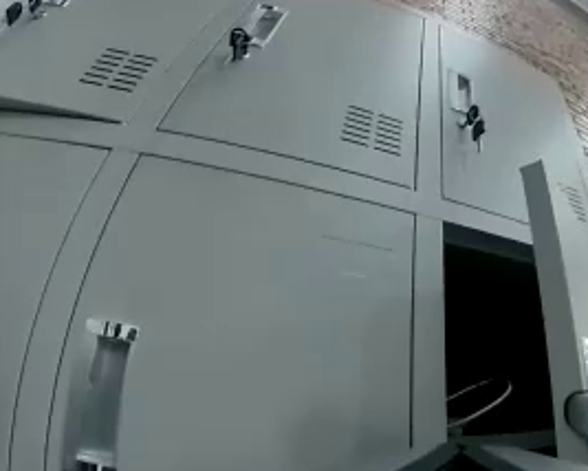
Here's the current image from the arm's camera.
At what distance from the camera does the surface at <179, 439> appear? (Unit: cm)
About 21.8 centimetres from the camera.
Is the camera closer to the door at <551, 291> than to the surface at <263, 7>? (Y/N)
Y
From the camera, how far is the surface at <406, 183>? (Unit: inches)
That's 13.4 inches.
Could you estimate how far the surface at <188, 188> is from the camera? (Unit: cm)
31.7 centimetres or so.
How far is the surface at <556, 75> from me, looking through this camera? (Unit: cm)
About 136.0 centimetres.
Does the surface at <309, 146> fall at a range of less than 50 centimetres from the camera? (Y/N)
Y
